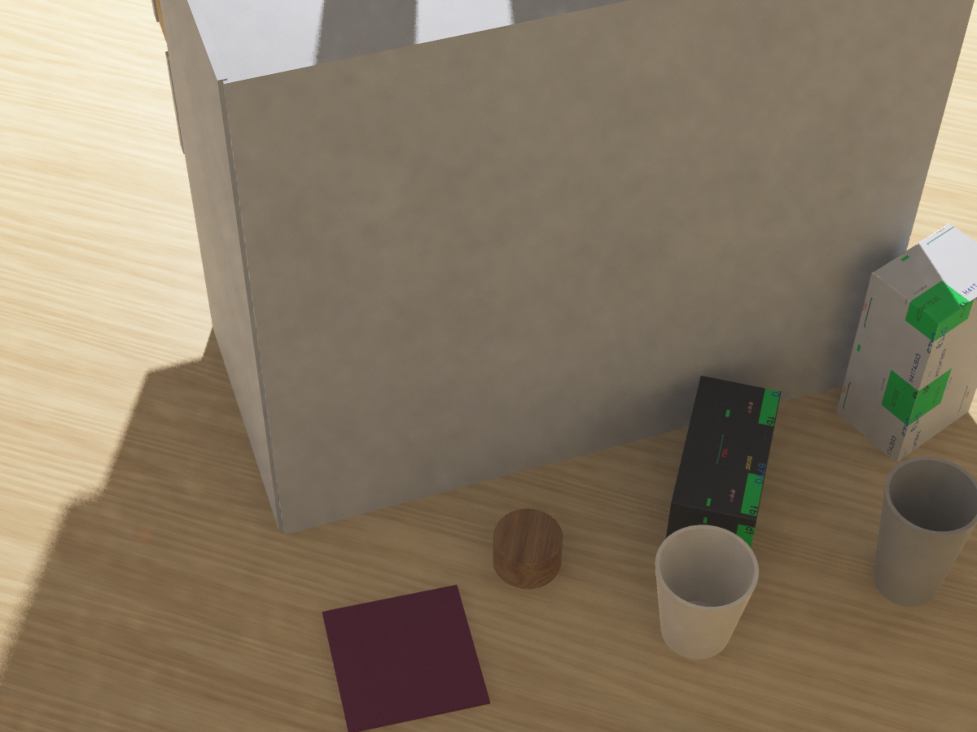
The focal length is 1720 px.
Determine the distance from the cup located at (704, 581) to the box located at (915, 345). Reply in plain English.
My estimate is 23 cm.

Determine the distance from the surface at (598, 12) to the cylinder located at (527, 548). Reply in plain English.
My estimate is 42 cm.

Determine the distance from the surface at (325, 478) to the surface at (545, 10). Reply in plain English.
My estimate is 42 cm.

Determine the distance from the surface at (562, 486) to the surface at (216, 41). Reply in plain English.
My estimate is 49 cm.

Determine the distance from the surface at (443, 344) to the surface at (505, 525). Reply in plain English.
My estimate is 16 cm.

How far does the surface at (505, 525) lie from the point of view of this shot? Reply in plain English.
Maybe 128 cm.

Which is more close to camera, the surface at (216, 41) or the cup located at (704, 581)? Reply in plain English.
Should be the surface at (216, 41).

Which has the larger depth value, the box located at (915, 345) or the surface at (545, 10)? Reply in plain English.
The farther one is the box located at (915, 345).

